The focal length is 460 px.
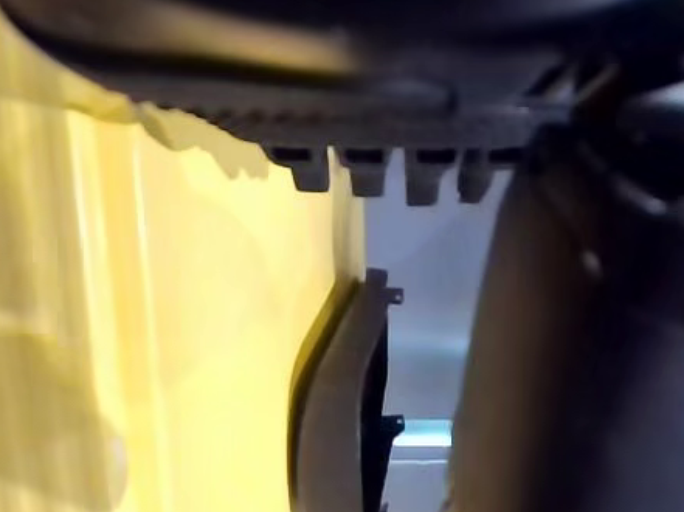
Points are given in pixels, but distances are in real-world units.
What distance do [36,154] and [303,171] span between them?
0.055 metres

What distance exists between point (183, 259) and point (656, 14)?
13.1 centimetres

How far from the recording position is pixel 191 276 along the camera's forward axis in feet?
0.500

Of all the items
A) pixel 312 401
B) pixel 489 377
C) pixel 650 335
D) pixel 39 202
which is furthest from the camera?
pixel 312 401

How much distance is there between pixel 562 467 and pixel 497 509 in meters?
0.015

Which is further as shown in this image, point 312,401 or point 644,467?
point 312,401

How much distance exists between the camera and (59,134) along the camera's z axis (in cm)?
10.4

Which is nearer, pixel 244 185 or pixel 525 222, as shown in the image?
pixel 525 222

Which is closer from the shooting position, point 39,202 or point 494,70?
point 494,70

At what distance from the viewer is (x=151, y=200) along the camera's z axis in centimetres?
12.5

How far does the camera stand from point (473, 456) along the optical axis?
69 millimetres

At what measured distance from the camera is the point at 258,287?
21.1cm

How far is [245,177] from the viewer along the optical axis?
191 millimetres

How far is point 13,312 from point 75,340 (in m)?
0.015

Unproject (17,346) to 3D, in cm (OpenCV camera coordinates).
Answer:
(-7.6, 2.1, 12.1)

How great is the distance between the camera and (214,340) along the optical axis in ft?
0.573

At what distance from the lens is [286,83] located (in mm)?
54

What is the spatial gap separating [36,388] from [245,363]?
9.0cm

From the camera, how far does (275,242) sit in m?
0.228

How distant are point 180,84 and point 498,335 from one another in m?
0.052

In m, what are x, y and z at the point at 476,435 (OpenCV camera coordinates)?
(0.020, 0.027, 0.068)

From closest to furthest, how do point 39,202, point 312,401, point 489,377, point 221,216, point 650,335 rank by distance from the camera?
point 650,335 < point 489,377 < point 39,202 < point 221,216 < point 312,401

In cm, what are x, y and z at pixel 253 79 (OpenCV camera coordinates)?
(-1.0, -2.0, 5.4)
